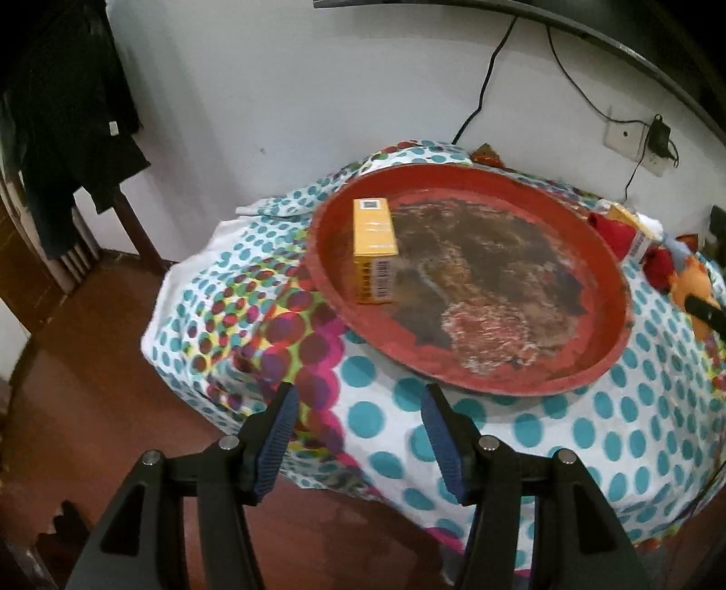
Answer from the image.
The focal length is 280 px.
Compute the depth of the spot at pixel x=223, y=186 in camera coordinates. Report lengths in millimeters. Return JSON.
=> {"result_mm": 696}
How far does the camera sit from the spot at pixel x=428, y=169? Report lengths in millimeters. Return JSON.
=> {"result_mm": 331}
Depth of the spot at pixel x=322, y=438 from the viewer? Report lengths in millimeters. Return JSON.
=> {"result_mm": 178}
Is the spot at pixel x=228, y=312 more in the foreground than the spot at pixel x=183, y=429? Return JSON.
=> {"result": true}
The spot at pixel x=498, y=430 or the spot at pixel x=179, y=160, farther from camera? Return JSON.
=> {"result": "spot at pixel x=179, y=160"}
